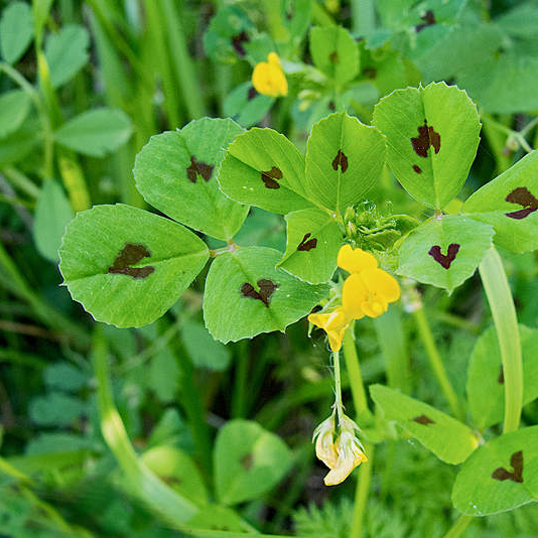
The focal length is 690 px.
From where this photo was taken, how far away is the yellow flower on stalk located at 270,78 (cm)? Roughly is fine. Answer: around 13 centimeters
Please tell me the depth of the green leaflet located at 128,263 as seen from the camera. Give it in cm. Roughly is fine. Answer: around 10 centimeters
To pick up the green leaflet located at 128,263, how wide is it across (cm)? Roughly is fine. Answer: around 2 centimeters
